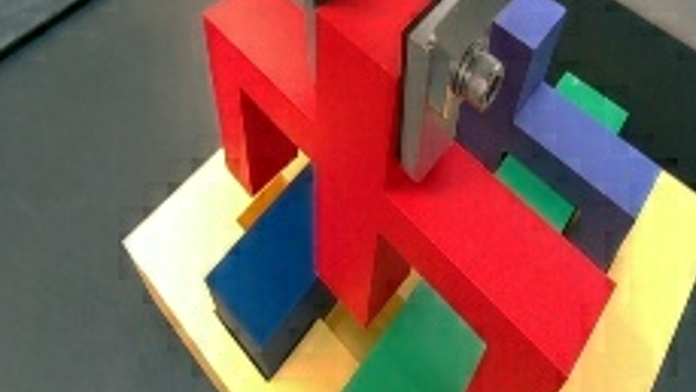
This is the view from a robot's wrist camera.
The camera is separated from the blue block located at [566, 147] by 0.222 metres.
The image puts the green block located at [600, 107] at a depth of 0.256 metres.
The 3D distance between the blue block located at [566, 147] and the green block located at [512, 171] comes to 0.026 metres.
